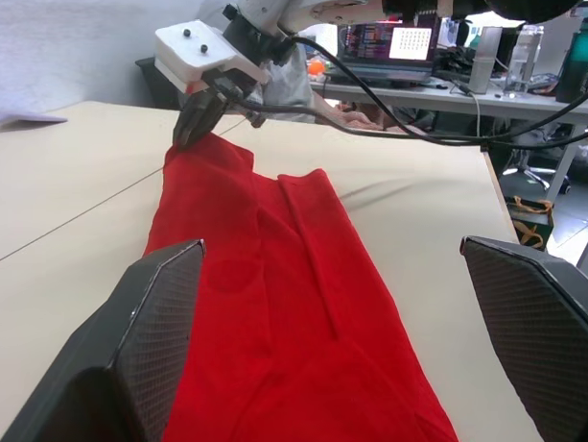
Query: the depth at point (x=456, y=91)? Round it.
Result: about 39 inches
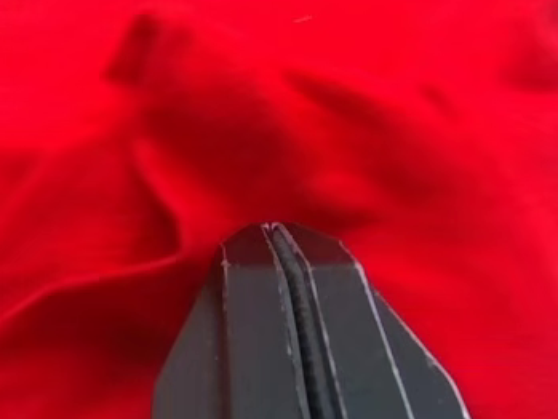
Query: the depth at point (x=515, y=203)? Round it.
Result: about 4 inches
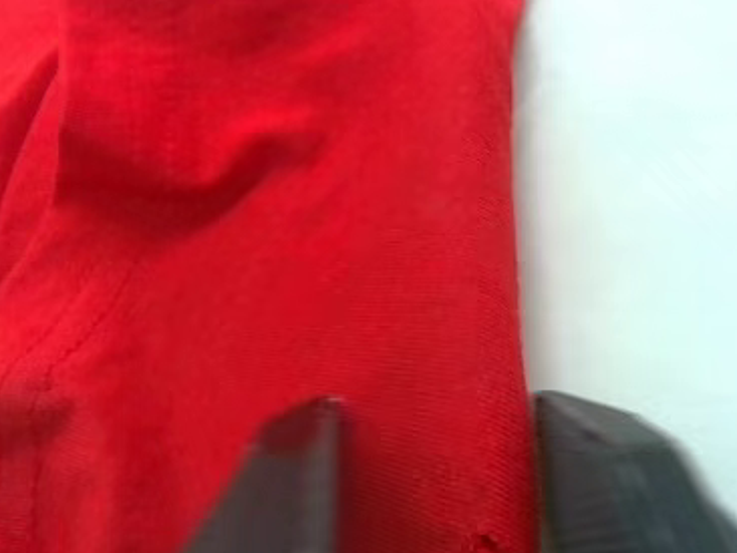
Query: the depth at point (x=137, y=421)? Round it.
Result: about 4 inches
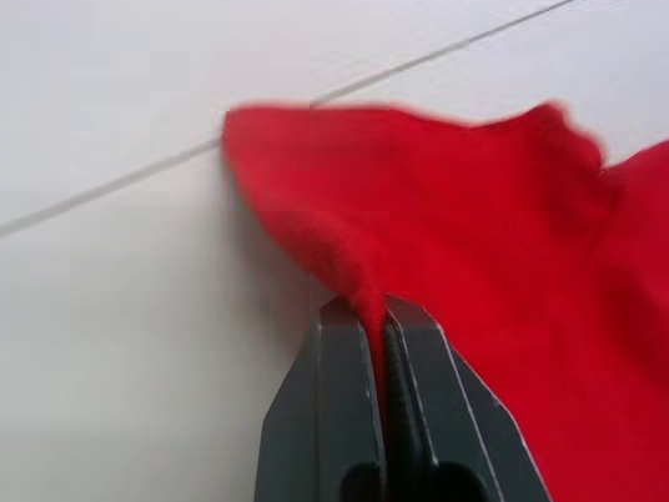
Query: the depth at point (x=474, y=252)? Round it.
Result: about 5 inches
